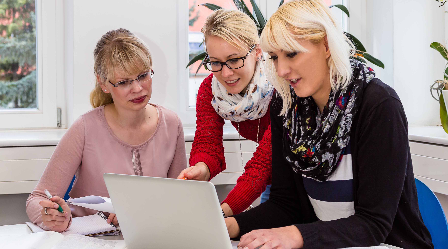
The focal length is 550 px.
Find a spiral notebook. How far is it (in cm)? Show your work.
Location: (85, 226)
Edge pixels: (29, 226), (116, 226)
Size in pixels = 116 - 29 = 87 px
Real size: about 25.4 cm
Depth = focal length * real size / size in pixels = 550 * 25.4 / 87 = 160.6 cm
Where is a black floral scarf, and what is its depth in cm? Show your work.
Location: (325, 130)
Edge pixels: (295, 171), (364, 64)
Size in pixels = sqrt((364 - 295)^2 + (171 - 64)^2) = 127 px
Real size: about 35.7 cm
Depth = focal length * real size / size in pixels = 550 * 35.7 / 127 = 154.6 cm
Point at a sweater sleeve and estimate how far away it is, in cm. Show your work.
Location: (58, 171)
Edge pixels: (32, 222), (83, 121)
Size in pixels = sqrt((83 - 32)^2 + (222 - 121)^2) = 113 px
Real size: about 37.7 cm
Depth = focal length * real size / size in pixels = 550 * 37.7 / 113 = 183.5 cm
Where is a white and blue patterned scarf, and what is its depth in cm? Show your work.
Location: (244, 102)
Edge pixels: (214, 109), (273, 86)
Size in pixels = sqrt((273 - 214)^2 + (109 - 86)^2) = 63 px
Real size: about 21.4 cm
Depth = focal length * real size / size in pixels = 550 * 21.4 / 63 = 186.8 cm
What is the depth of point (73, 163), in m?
1.869
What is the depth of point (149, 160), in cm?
197.5
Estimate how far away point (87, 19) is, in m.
2.642
